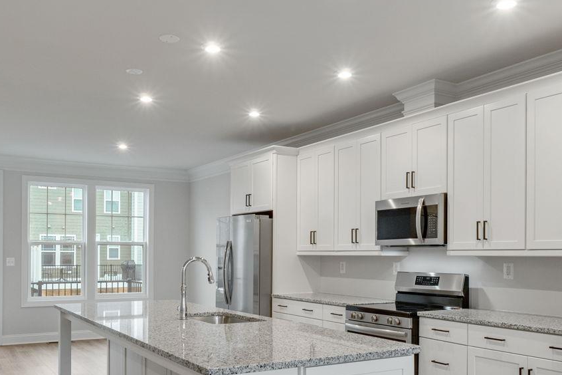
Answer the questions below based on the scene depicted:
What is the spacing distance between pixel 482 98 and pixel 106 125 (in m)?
3.66

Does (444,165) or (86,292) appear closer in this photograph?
(444,165)

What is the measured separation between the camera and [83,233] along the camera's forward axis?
8257mm

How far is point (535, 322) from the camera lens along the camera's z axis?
11.5ft

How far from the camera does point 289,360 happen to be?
2107 millimetres

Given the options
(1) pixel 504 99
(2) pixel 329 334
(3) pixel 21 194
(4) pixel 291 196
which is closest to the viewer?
(2) pixel 329 334

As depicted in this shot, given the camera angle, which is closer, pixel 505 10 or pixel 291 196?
pixel 505 10

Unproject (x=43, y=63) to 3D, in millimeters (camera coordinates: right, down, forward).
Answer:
(-1646, -831, 4151)

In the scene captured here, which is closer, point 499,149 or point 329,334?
point 329,334

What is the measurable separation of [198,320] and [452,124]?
2268 mm

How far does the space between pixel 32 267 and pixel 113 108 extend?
359 centimetres

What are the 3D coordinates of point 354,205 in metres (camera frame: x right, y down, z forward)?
(0.65, 0.18, 5.27)

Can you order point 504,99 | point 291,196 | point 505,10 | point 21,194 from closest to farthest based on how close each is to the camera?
point 505,10 → point 504,99 → point 291,196 → point 21,194

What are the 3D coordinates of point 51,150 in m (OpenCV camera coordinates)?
(-2.89, -0.43, 7.38)

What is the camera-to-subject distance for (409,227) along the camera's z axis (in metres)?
4.52

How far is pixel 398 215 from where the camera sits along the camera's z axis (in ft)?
15.3

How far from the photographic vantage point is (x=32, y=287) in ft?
25.6

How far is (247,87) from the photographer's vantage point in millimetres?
4751

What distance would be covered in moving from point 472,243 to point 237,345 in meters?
2.21

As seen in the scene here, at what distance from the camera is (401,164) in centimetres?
474

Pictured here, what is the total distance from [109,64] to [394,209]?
2387 mm

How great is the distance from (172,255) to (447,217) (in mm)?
5423

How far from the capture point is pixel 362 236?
16.9 ft
